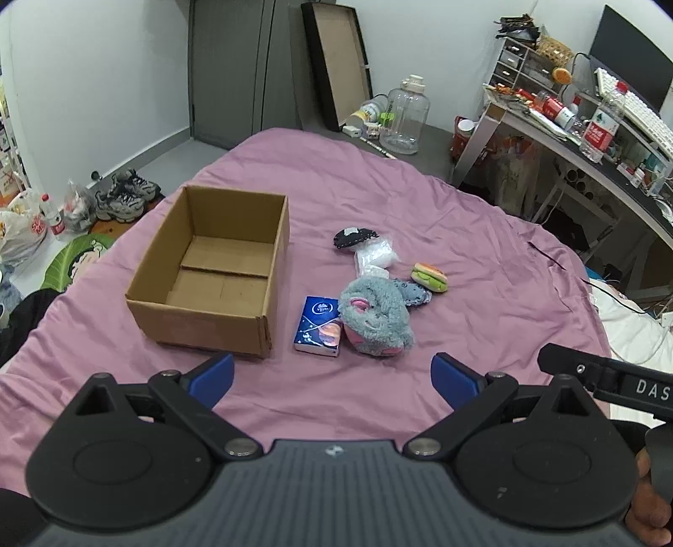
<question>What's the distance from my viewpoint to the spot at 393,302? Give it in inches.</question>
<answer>13.9 in</answer>
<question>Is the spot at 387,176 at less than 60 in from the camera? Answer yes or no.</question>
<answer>yes</answer>
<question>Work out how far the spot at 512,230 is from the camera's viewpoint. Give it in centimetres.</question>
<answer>60.6 cm</answer>
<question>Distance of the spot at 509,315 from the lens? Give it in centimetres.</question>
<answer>45.5 cm</answer>
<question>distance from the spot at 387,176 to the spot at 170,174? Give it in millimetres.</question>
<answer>1184 mm</answer>
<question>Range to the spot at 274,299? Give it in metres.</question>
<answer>0.352 m</answer>
